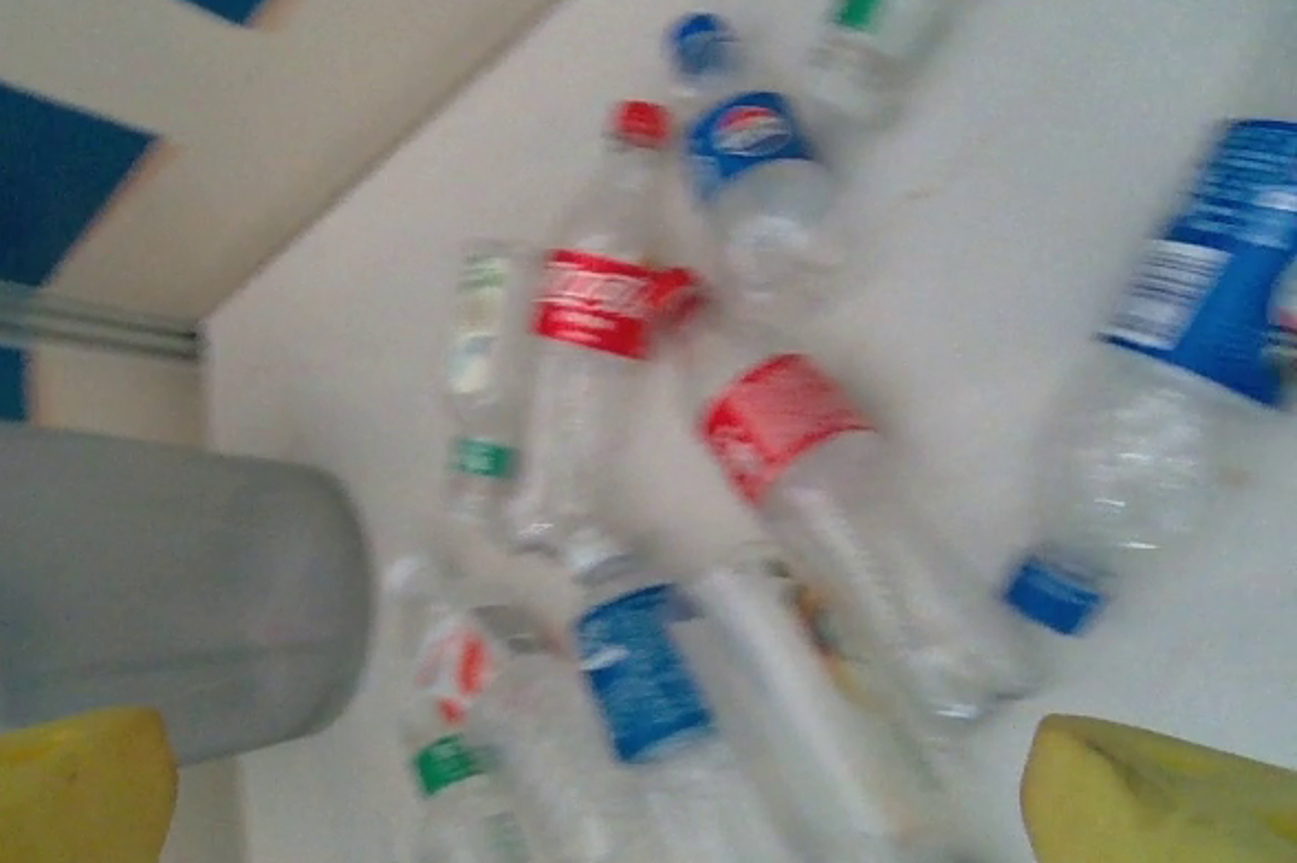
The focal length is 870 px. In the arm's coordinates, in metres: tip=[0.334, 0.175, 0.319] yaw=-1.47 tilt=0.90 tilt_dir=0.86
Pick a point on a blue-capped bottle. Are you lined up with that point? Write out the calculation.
Blue-capped bottle: at (760, 181)
Where the gripper would land if lowered straight down: (1130, 625)
Gap right in the image ≈ -0.116 m
Gap up in the image ≈ 0.187 m
Image right, in the arm's axes = (cos(yaw), sin(yaw)) = (cos(-1.47), sin(-1.47)) = (0.101, -0.995)
Image up, in the arm's axes = (-sin(yaw), cos(yaw)) = (0.995, 0.101)
Move = gap right * image right + gap up * image up = -0.116 * (0.101, -0.995) + 0.187 * (0.995, 0.101) = (0.174, 0.134) m
Target = tip + move = (0.334, 0.175) + (0.174, 0.134) = (0.508, 0.309) m
Distance to move = sqrt(0.174^2 + 0.134^2) = 0.220 m
Lined up (within 0.02 m)? 0.220 >= 0.02, so no
